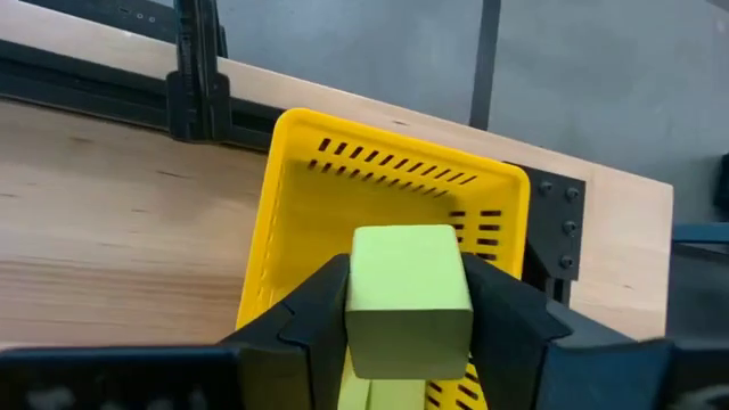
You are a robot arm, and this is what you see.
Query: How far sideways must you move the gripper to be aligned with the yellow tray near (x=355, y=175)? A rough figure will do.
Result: 19 mm to the left.
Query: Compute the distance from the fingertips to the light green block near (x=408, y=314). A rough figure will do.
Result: Around 25 mm.
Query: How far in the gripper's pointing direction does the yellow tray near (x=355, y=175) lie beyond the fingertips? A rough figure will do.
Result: Around 88 mm.
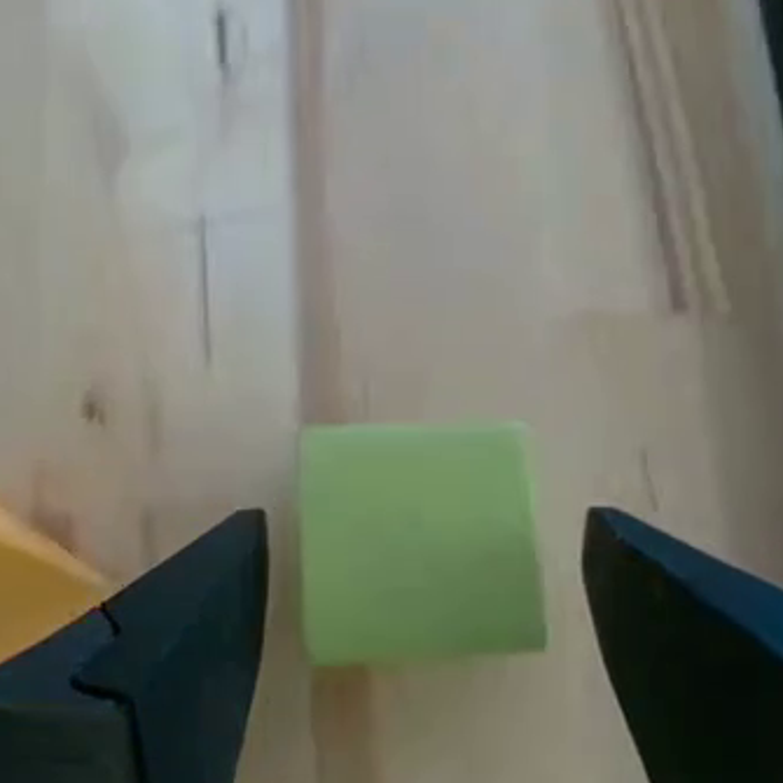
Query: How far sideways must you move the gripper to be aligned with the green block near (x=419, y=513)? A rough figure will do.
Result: 3 mm to the left.
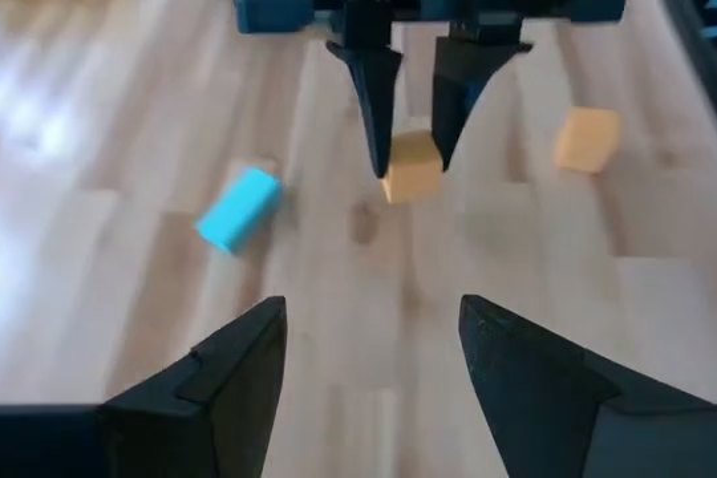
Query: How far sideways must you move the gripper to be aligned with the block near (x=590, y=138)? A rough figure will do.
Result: 151 mm to the right.
